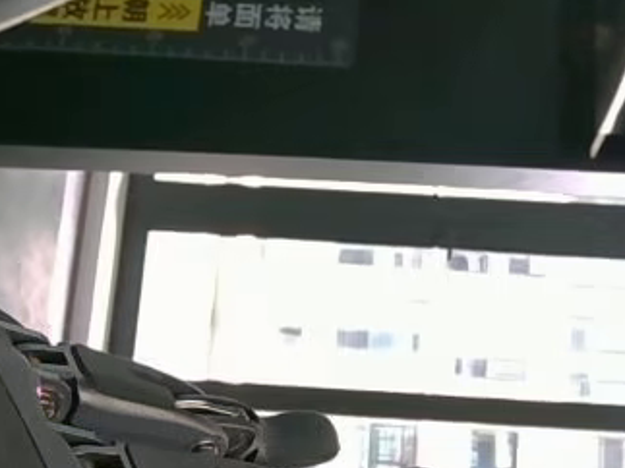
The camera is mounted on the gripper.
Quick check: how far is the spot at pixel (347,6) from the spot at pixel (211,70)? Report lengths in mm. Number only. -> 75
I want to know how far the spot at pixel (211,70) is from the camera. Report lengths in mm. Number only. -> 428
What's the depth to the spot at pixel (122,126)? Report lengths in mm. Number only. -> 427
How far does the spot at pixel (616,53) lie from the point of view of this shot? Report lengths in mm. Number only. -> 405
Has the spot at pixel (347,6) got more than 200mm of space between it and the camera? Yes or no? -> yes
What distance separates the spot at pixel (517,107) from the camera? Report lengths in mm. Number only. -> 406
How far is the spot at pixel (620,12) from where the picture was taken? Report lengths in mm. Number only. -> 409
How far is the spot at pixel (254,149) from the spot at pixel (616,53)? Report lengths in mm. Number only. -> 184
